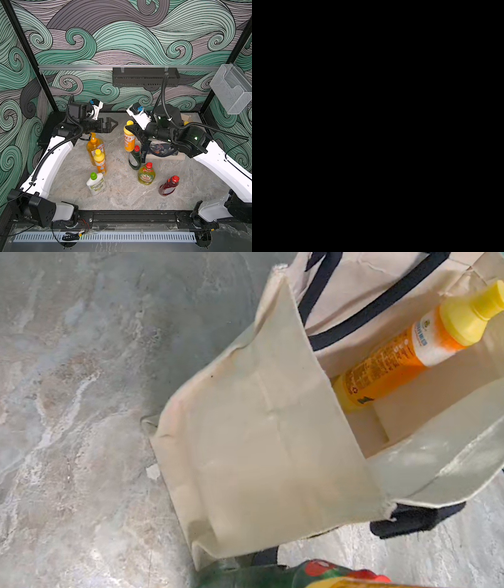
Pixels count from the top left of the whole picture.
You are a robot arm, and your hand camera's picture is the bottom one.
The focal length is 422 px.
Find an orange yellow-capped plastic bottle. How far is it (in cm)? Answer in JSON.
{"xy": [414, 349], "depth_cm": 48.4}
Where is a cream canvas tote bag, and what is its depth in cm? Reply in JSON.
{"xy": [264, 441], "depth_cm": 28.3}
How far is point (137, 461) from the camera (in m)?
0.419
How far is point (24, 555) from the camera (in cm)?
34.4
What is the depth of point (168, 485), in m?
0.418
